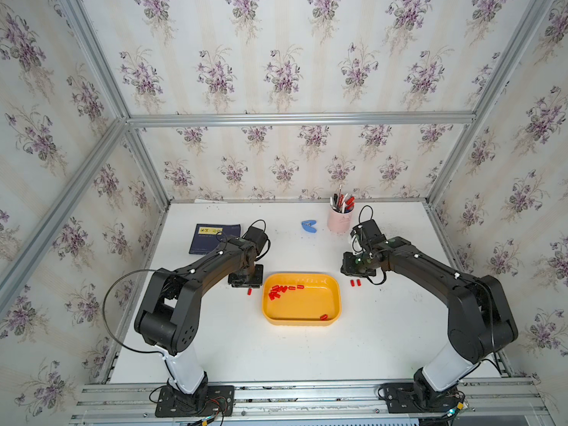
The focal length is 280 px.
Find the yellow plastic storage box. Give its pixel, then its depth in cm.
(289, 300), 93.2 cm
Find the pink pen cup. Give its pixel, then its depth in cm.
(337, 222), 106.8 cm
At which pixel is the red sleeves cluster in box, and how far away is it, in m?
(274, 294), 0.945 m
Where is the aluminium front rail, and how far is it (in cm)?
(486, 399), 75.8 cm
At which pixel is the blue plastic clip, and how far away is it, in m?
(307, 225), 1.124 m
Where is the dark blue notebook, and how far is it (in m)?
(207, 238), 1.078 m
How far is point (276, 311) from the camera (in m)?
0.924
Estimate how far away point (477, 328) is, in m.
0.463
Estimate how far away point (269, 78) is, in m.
0.896
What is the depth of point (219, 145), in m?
1.067
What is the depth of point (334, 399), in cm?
76.2
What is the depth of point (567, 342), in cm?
70.0
